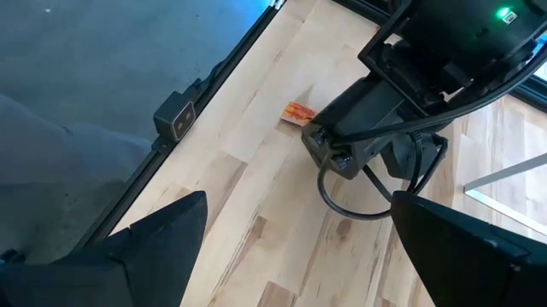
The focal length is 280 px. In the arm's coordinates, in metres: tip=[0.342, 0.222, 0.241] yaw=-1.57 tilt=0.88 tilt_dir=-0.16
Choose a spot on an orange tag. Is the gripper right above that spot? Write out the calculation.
Orange tag: at (299, 114)
Spot straight below the gripper: (247, 269)
Gap right in the image ≈ 0.068 m
Gap up in the image ≈ 0.225 m
Image right, in the arm's axes = (cos(yaw), sin(yaw)) = (cos(-1.57), sin(-1.57)) = (0.001, -1.000)
Image up, in the arm's axes = (-sin(yaw), cos(yaw)) = (1.000, 0.001)
Move = gap right · image right + gap up · image up = 0.068 · (0.001, -1.000) + 0.225 · (1.000, 0.001) = (0.225, -0.068) m
Target = tip + move = (0.342, 0.222) + (0.225, -0.068) = (0.567, 0.154) m
Distance to move = √(0.225² + (-0.068)²) = 0.235 m
Lined up (within 0.02 m)? 0.235 ≥ 0.02, so no
